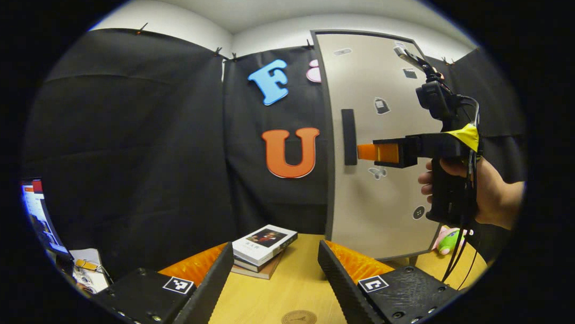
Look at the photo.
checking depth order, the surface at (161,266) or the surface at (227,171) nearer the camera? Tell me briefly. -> The closer one is the surface at (161,266).
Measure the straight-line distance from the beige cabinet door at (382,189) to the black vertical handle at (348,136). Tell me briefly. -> About 16.9 centimetres, straight-line.
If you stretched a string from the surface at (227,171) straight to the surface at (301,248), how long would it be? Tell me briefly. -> Approximately 63.2 centimetres.
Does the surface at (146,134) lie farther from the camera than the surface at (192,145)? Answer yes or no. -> no
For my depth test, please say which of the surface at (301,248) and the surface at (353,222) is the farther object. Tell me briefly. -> That's the surface at (301,248).
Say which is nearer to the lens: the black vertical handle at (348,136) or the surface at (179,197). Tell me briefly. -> the black vertical handle at (348,136)
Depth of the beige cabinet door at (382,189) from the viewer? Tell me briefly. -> Roughly 36.7 centimetres from the viewpoint.
